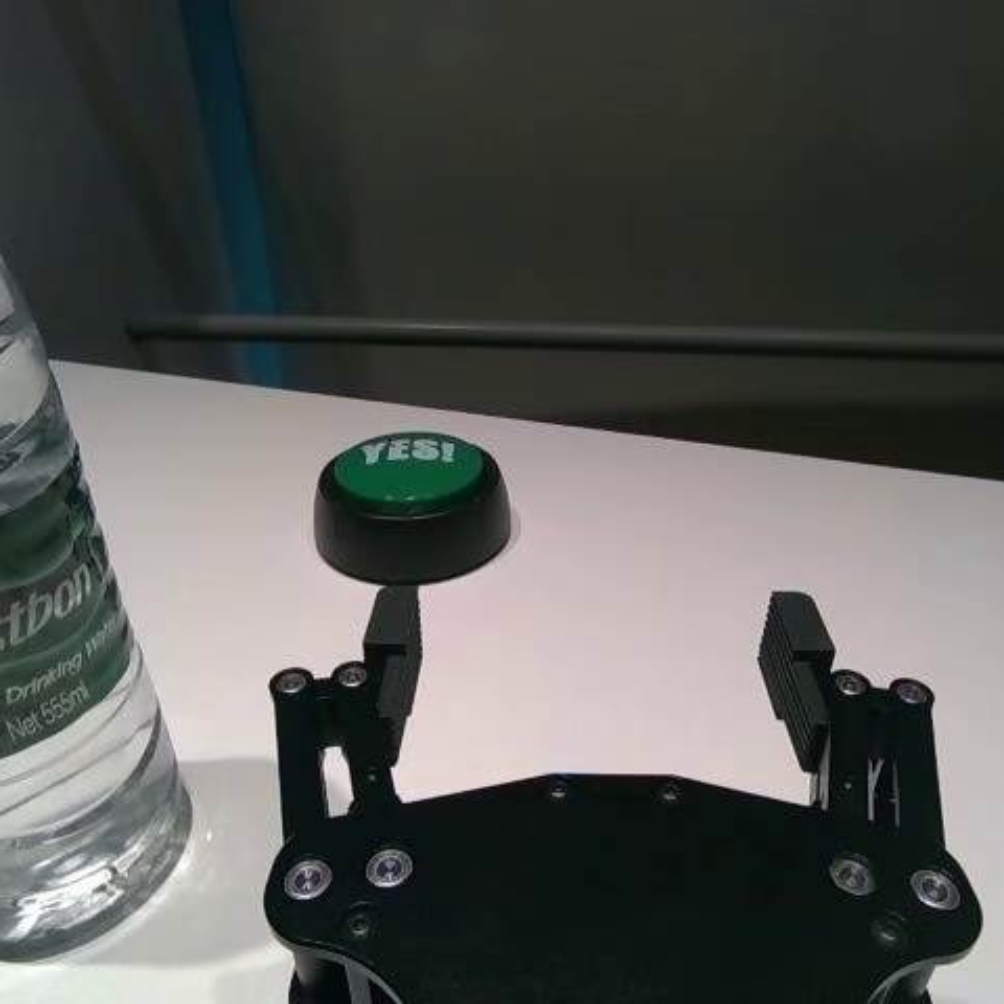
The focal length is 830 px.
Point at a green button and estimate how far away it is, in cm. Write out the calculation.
Position in the image: (404, 471)
Edge pixels: (335, 472), (480, 472)
Size in pixels = 480 - 335 = 145 px
Real size ≈ 6.1 cm
Depth = focal length × real size / size in pixels = 830 × 6.1 / 145 = 34.9 cm
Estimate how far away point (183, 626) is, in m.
0.328
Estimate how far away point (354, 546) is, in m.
0.343
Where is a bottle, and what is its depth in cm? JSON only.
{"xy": [28, 804], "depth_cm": 18.3}
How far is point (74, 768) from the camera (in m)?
0.188
